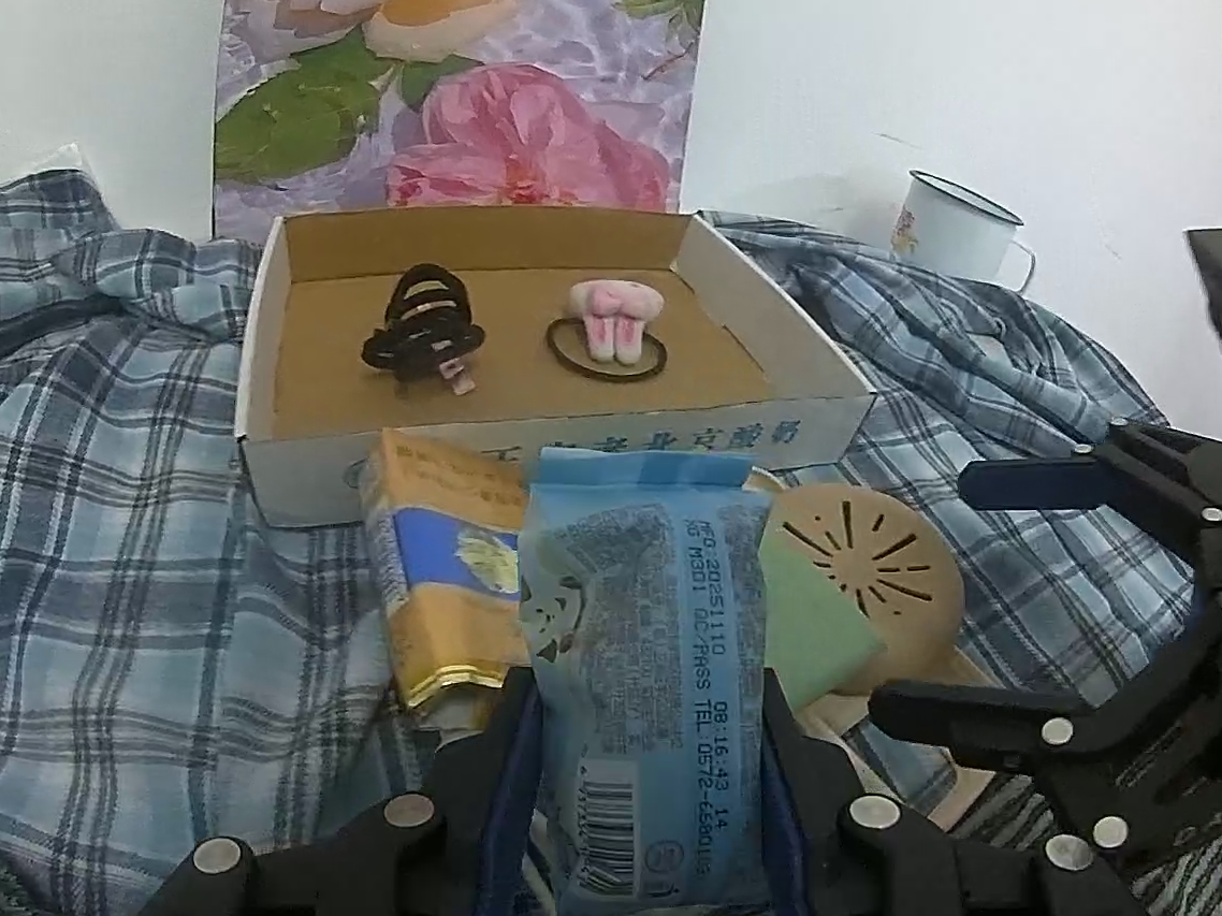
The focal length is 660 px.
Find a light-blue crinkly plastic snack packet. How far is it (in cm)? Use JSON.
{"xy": [643, 597], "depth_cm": 9.6}
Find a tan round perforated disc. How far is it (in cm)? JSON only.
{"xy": [876, 549], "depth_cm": 21.0}
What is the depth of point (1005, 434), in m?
0.332
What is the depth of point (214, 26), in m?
0.257
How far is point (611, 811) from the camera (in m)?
0.088
